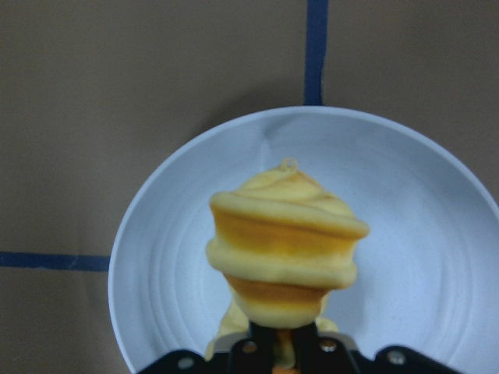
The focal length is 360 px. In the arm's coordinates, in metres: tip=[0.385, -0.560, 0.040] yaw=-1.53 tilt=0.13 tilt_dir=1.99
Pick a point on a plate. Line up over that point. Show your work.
Plate: pixel (423, 295)
Going straight down, the gripper lands at: (277, 317)
Offset right in the picture ≈ 0.077 m
Offset up in the picture ≈ -0.008 m, ignoring height (the point only appears above the landing spot because of the viewpoint)
Picture right, in the arm's axes = (cos(yaw), sin(yaw)) = (cos(-1.53), sin(-1.53)) = (0.041, -0.999)
Picture up, in the arm's axes = (-sin(yaw), cos(yaw)) = (0.999, 0.041)
Move = offset right · picture right + offset up · picture up = 0.077 · (0.041, -0.999) + (-0.008) · (0.999, 0.041) = (-0.005, -0.077) m
Goal = tip + move = (0.385, -0.560) + (-0.005, -0.077) = (0.380, -0.637) m
Distance to move = √((-0.005)² + (-0.077)²) = 0.077 m
Lined up before the move (within 0.02 m)? 0.077 ≥ 0.02, so no
